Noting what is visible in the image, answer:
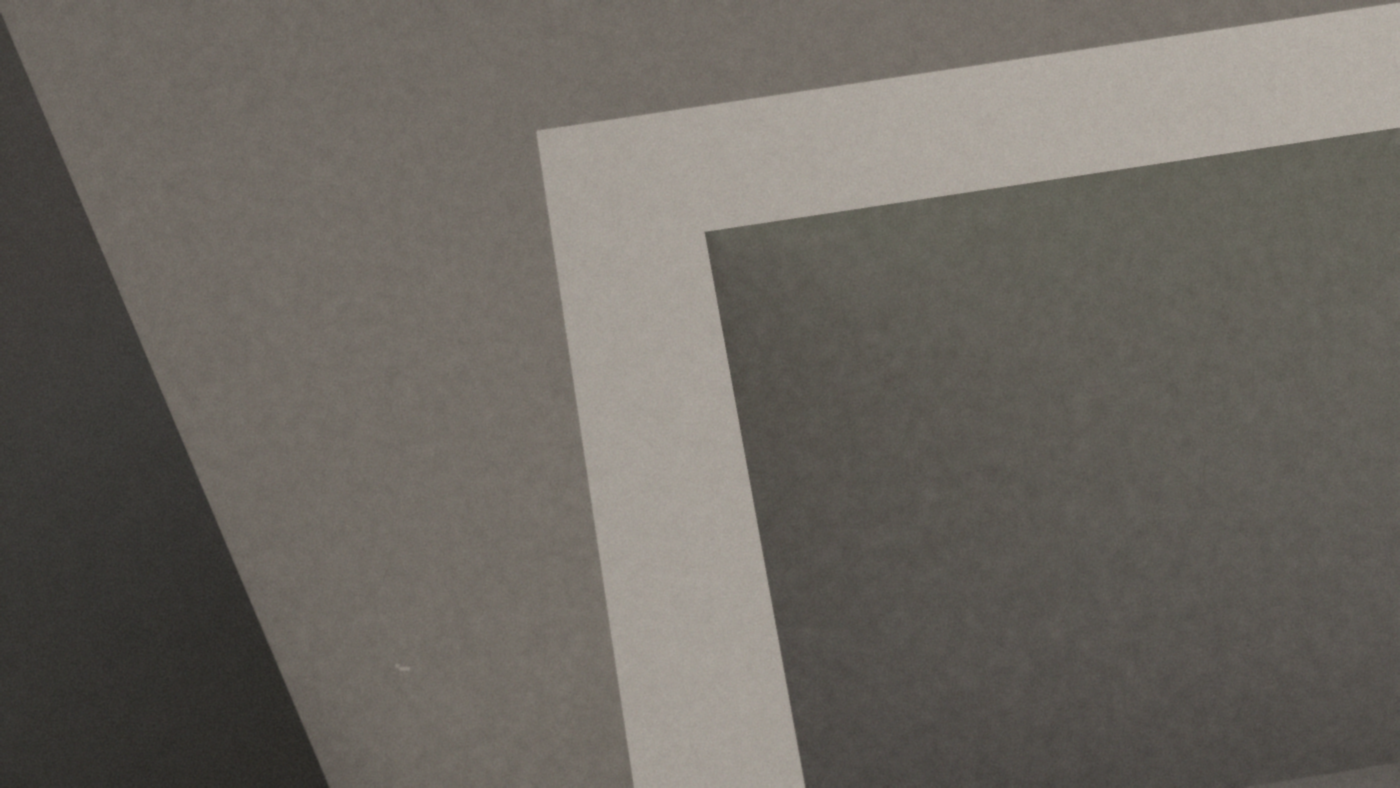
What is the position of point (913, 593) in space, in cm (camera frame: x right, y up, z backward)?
(2.5, -2.3, -32.8)

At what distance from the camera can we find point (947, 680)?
1.155 ft

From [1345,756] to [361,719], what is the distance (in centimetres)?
14.3

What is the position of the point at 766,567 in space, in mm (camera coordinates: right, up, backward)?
(7, -19, -316)

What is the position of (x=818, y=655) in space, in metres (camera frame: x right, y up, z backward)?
(0.014, -0.032, -0.339)

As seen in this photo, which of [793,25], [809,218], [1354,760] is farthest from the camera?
[793,25]

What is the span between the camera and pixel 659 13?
478mm

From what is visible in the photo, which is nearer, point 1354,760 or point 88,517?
point 88,517

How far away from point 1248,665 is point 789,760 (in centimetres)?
14.8

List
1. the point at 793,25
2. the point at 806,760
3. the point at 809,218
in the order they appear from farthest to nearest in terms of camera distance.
the point at 793,25
the point at 806,760
the point at 809,218

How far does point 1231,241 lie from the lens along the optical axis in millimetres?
269

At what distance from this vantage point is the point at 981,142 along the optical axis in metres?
0.257

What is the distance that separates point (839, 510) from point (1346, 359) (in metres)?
0.056

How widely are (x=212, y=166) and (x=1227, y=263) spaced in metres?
0.235

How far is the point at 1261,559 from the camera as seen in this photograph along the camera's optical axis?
33.5 centimetres

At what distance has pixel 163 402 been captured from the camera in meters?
0.287

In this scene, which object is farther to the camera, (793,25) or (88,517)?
(793,25)

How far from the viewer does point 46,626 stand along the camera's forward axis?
30.2cm

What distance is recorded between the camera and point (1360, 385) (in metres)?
0.299

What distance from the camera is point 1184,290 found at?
0.276 m

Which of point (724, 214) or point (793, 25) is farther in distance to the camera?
point (793, 25)

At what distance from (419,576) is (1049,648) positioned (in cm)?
11.7

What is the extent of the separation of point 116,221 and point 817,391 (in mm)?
210
